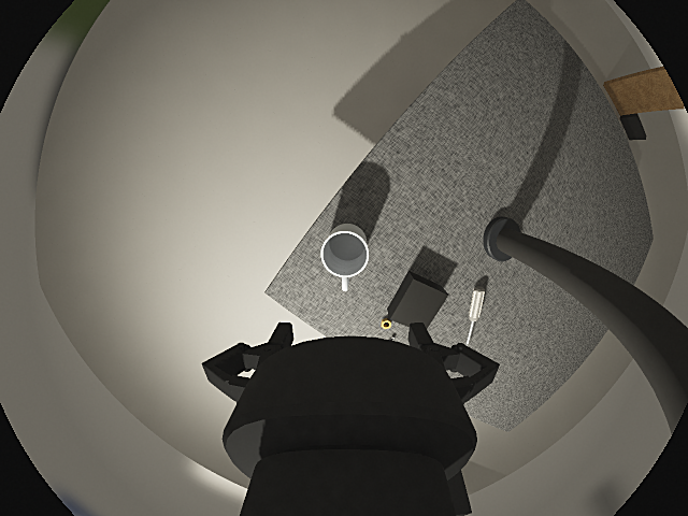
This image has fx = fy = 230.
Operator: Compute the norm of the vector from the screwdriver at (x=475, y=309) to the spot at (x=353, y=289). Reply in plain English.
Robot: It's about 260mm.
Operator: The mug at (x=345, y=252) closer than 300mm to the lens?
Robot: no
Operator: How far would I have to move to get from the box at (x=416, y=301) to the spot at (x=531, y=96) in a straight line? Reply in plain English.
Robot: 530mm or so.
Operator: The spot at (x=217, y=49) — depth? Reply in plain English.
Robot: That's 783mm.
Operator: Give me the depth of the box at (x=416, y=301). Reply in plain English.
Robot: It's roughly 399mm from the lens.
